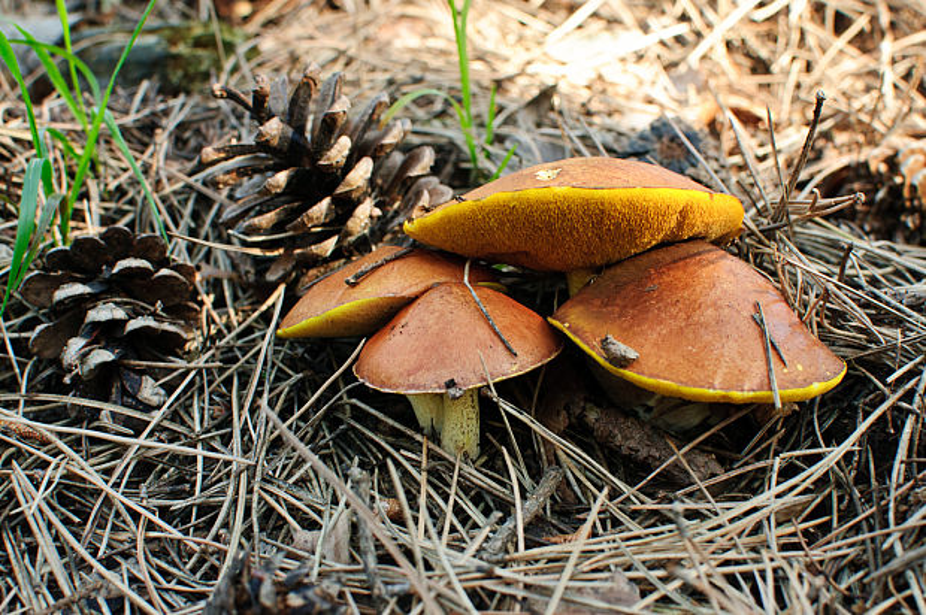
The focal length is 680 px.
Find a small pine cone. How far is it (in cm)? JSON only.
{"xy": [317, 176], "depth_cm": 20.1}
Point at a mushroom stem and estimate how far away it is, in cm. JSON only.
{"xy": [462, 423], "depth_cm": 17.0}
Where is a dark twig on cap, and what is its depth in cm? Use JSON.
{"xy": [769, 356], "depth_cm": 14.6}
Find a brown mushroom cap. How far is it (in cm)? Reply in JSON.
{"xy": [578, 215], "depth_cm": 15.2}
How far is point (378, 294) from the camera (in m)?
0.165
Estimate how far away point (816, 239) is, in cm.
22.1
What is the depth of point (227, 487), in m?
0.165
